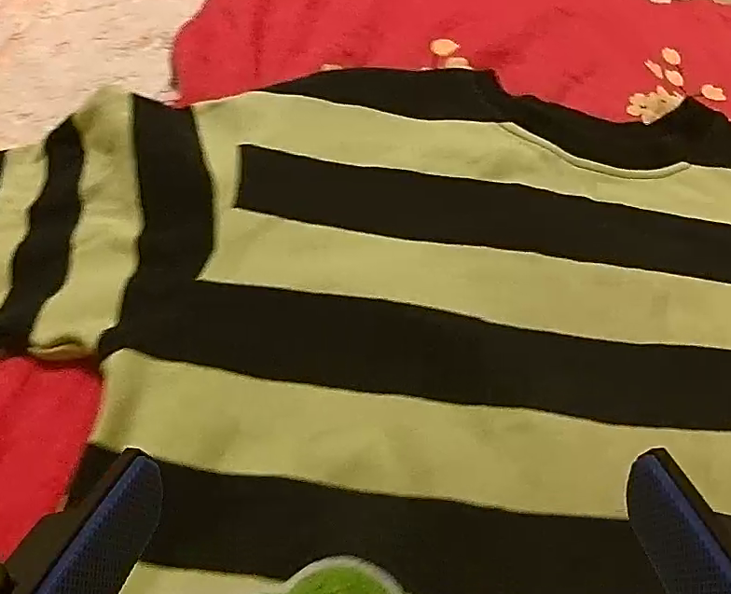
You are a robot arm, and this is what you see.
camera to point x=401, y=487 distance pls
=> About 21.0 cm.
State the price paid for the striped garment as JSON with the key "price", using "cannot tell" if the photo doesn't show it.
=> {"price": "cannot tell"}
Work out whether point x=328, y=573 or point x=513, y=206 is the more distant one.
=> Point x=513, y=206.
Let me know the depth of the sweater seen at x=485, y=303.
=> About 25.4 cm.
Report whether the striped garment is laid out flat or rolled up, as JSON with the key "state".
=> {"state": "laid out flat"}
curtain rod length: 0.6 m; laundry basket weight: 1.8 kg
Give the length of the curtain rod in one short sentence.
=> The curtain rod is 0.6 m long.
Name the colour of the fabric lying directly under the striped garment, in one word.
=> Red
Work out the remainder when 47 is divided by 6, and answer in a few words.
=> The remainder is 5.
